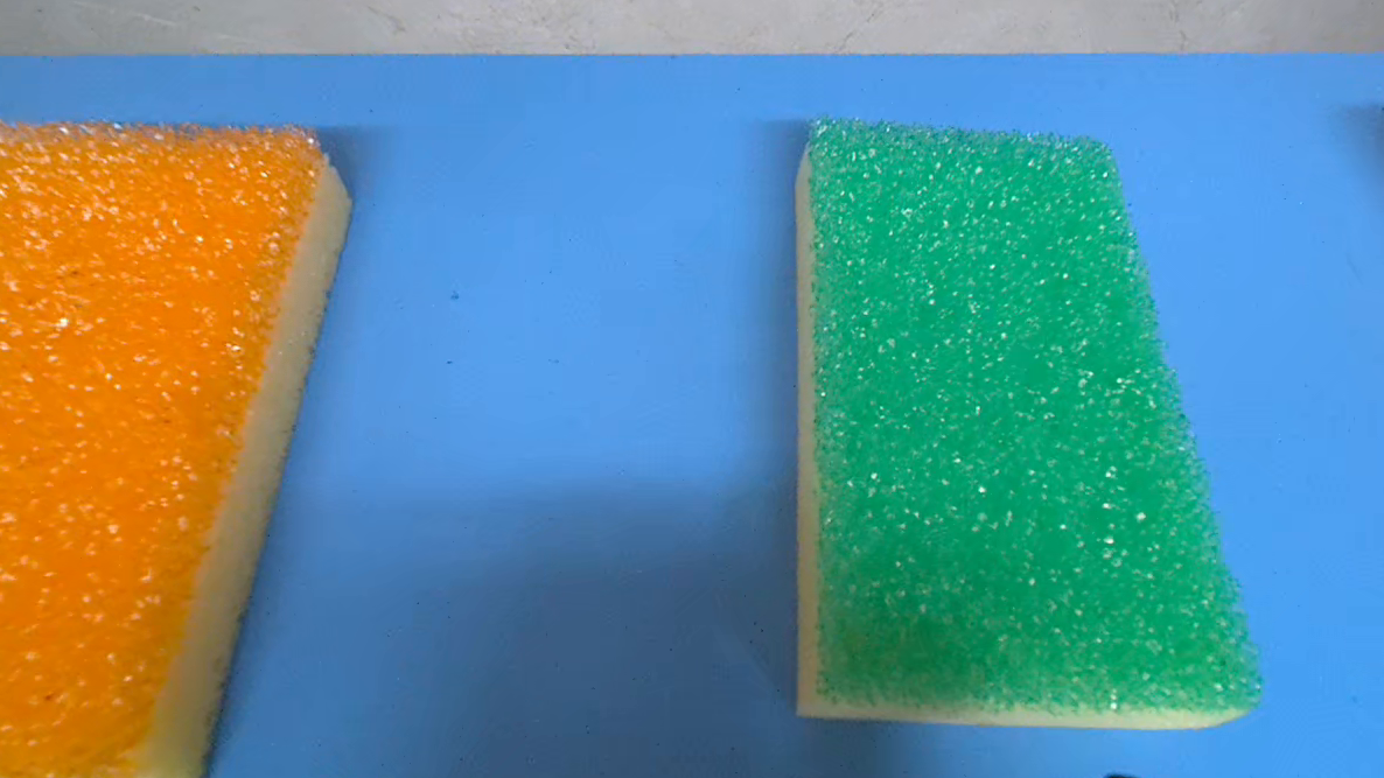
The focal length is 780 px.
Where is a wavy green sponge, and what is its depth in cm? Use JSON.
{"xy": [1018, 587], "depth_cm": 12.3}
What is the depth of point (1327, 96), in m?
0.218
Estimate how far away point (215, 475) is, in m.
0.125
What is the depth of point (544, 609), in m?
0.136
